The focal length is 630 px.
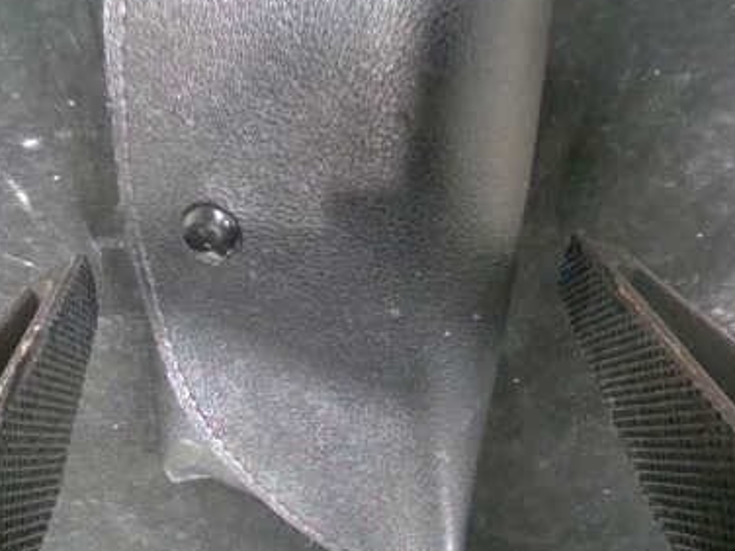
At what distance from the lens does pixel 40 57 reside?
10.6 cm

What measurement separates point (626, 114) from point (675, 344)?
0.053 metres

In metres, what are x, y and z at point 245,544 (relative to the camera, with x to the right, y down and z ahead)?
(-0.035, 0.076, 0.173)

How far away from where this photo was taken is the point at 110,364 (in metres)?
0.139

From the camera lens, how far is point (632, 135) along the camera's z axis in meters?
0.131

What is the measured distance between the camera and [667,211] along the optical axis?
0.461ft

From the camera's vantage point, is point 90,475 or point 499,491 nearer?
point 90,475

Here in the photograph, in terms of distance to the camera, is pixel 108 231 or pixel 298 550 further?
pixel 298 550

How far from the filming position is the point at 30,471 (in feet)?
0.274

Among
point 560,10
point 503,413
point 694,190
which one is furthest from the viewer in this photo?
point 503,413

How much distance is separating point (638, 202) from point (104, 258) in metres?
0.111

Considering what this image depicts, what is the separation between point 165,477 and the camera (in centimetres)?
15.8

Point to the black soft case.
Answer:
[319,233]

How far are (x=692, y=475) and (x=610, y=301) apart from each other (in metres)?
0.030

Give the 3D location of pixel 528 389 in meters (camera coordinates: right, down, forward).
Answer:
(0.038, 0.028, 0.160)

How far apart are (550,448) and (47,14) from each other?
15.1 cm

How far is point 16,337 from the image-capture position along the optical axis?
0.089 m

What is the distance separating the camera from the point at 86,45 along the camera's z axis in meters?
0.107
